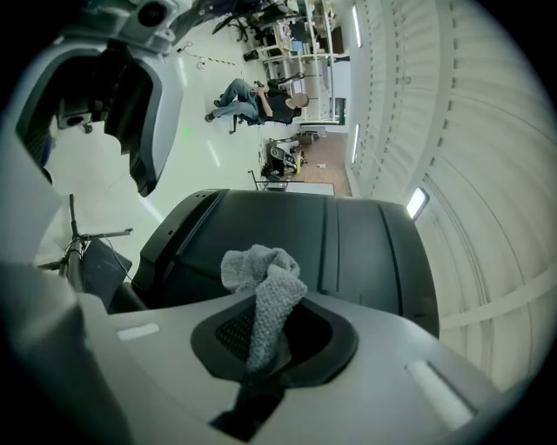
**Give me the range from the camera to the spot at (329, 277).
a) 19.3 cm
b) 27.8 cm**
a) 19.3 cm

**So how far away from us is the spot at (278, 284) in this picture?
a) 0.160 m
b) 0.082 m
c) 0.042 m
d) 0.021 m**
b) 0.082 m

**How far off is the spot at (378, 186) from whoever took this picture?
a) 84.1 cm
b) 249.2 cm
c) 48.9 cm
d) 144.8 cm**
b) 249.2 cm

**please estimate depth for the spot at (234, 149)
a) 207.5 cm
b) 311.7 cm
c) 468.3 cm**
a) 207.5 cm

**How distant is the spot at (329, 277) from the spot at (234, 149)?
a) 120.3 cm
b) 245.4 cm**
b) 245.4 cm

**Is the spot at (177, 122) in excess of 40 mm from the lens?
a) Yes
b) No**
a) Yes

